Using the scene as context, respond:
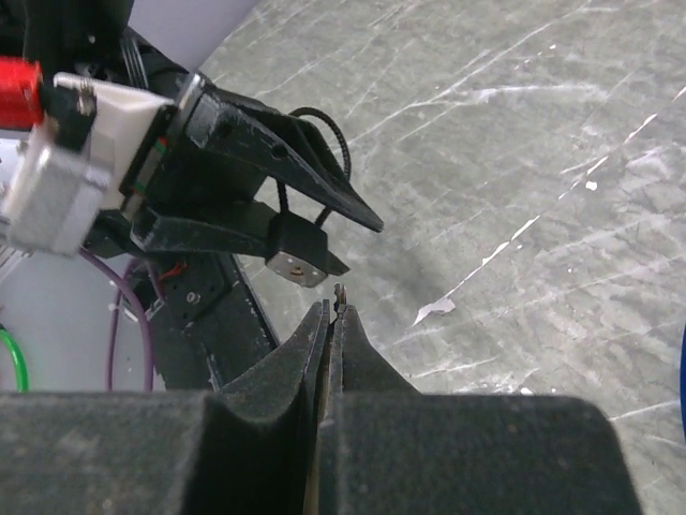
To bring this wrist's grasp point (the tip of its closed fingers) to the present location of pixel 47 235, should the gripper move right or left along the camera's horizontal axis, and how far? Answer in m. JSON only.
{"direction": "left", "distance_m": 0.111}

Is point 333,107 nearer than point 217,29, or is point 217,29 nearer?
point 333,107

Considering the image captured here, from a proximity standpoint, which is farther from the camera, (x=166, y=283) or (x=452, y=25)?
(x=166, y=283)

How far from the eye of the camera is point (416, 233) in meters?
0.364

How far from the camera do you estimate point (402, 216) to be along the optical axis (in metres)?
0.377

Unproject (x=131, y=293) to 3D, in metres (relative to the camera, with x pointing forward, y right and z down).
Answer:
(0.493, -0.223, 0.038)

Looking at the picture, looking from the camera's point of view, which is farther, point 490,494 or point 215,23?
point 215,23

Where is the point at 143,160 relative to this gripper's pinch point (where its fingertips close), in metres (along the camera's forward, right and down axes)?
(0.063, -0.088, -0.062)

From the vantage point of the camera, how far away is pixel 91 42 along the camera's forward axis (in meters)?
0.229

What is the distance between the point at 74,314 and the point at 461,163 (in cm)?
50.0

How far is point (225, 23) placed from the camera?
652mm

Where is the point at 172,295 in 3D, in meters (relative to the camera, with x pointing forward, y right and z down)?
(0.483, -0.176, 0.039)

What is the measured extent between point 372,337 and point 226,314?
159 millimetres

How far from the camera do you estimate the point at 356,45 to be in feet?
1.583

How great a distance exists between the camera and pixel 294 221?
270 millimetres

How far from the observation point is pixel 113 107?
18.8 cm

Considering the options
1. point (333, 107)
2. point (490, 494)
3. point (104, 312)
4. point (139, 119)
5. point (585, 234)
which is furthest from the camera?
point (104, 312)

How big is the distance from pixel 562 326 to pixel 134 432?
295 mm

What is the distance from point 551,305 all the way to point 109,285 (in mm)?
494

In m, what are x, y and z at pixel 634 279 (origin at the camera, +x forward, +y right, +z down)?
(0.272, 0.174, 0.013)

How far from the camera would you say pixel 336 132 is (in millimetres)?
437

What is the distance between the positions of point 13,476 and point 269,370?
6.0 cm

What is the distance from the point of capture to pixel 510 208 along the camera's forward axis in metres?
0.329

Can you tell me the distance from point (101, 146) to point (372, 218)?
157 millimetres

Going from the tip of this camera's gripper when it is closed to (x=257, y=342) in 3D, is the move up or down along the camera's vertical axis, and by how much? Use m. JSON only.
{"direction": "down", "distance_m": 0.056}

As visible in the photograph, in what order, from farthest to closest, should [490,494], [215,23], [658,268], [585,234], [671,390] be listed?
1. [215,23]
2. [585,234]
3. [658,268]
4. [671,390]
5. [490,494]

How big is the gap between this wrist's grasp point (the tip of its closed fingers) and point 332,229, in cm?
26.5
